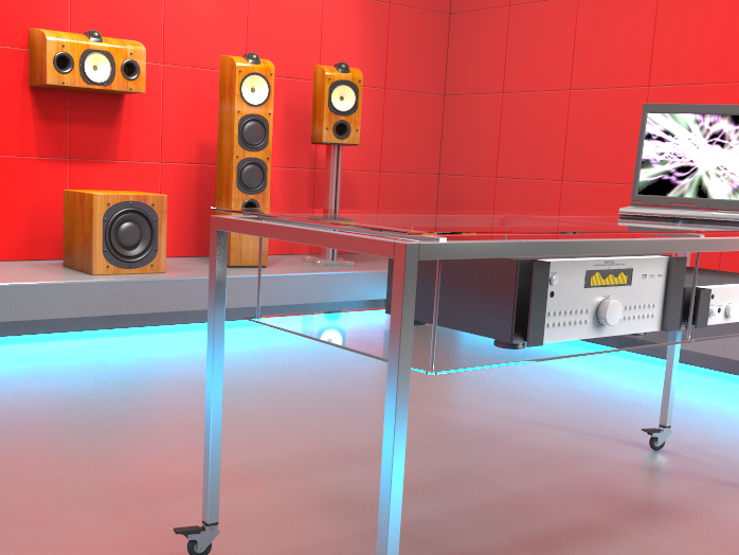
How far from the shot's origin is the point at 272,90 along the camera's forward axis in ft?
15.2

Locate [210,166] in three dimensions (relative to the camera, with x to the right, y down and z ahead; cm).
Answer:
(-86, -60, 508)

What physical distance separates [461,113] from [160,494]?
168 inches

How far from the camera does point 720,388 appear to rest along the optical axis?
12.1ft

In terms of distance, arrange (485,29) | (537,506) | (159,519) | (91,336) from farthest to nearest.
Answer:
(485,29)
(91,336)
(537,506)
(159,519)

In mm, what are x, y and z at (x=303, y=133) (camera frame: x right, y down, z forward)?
(-384, -825, 5448)

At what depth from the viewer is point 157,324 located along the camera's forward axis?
4339 millimetres

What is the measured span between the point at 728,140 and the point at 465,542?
1.23 m

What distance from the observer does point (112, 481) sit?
7.27ft

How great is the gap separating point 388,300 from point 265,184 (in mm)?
2939

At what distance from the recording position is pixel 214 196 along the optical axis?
512 centimetres

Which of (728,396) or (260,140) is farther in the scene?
(260,140)

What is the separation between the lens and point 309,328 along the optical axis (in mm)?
1720

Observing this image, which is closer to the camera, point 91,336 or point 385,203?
point 91,336

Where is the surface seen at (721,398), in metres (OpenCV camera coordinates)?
(1.29, 0.45, 3.52)

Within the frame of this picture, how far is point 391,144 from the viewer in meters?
5.88

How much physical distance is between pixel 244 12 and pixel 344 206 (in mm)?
1277

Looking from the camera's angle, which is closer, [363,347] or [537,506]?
[363,347]

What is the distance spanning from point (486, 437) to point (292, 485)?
75cm

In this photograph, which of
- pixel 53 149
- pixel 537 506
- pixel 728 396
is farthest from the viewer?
pixel 53 149

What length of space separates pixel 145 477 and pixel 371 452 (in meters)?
0.64

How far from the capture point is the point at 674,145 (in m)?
2.48

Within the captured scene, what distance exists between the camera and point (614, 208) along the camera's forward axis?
202 inches
